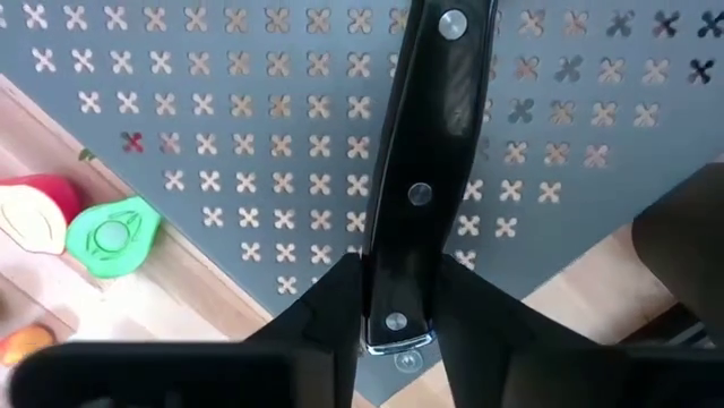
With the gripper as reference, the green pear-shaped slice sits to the left.
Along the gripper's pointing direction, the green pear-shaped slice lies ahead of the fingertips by 5.0 inches.
